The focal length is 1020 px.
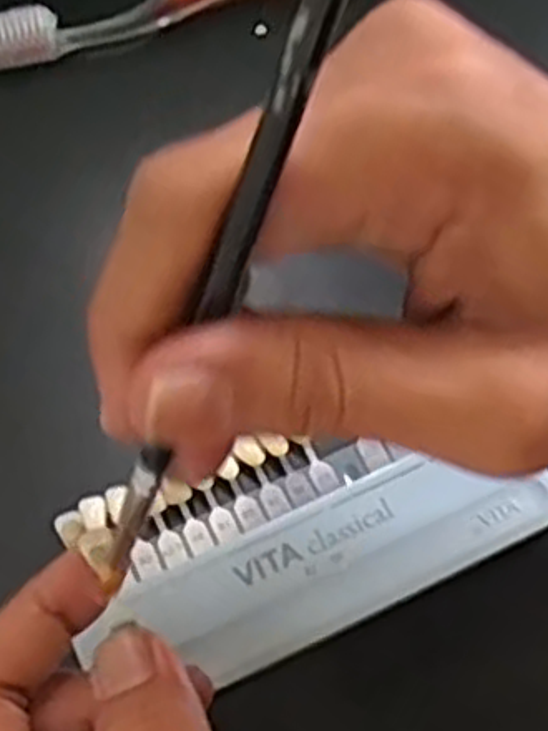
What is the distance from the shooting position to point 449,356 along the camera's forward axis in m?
0.177

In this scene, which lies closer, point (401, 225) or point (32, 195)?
point (401, 225)

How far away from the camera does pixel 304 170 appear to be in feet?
0.535

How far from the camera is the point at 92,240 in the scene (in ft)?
1.713

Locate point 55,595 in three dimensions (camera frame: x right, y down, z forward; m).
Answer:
(-0.052, 0.054, 0.242)

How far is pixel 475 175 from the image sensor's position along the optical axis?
0.541 ft

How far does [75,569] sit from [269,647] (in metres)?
0.073

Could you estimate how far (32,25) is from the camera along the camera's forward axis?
391 mm

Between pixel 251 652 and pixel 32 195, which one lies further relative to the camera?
pixel 32 195

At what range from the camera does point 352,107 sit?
164 mm

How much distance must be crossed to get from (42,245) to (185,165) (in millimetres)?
370

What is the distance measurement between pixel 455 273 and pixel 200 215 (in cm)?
4.8

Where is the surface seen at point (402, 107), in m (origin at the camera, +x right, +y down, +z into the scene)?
(0.020, -0.041, 0.161)

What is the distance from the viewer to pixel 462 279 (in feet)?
0.592

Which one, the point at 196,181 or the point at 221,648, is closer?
the point at 196,181

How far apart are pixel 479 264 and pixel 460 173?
0.018 m

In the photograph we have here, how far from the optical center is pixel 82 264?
525mm

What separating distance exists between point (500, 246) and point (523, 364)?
0.81 inches

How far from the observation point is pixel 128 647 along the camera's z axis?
23.7 cm

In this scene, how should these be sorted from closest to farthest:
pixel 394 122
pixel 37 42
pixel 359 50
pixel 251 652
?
1. pixel 394 122
2. pixel 359 50
3. pixel 251 652
4. pixel 37 42

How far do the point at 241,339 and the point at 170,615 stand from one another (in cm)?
14.8

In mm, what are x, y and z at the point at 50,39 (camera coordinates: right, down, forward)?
(-85, -124, 389)

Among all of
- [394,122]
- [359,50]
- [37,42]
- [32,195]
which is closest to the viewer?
[394,122]
